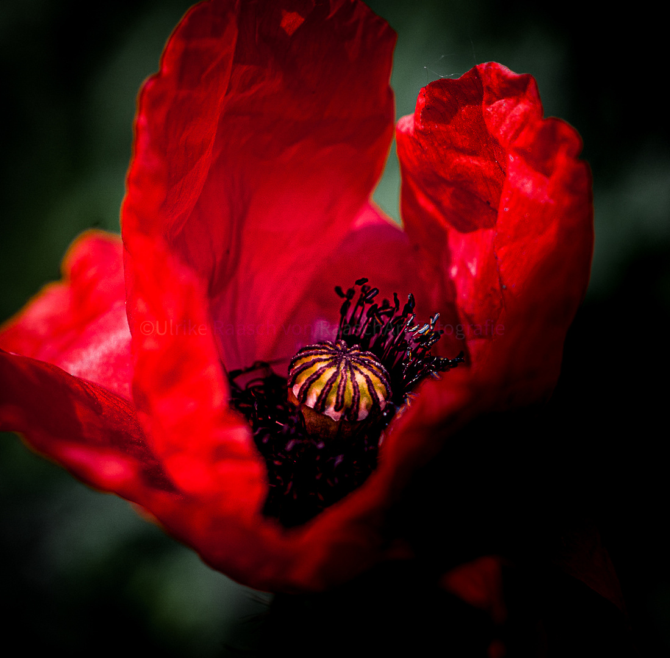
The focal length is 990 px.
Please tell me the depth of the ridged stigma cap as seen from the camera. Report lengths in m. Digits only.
0.108
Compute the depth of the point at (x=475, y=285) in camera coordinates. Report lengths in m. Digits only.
0.112
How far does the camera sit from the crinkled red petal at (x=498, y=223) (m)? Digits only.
0.102
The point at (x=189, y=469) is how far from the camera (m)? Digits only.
0.080
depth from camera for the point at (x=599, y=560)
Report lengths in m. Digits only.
0.094
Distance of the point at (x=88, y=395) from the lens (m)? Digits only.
0.092
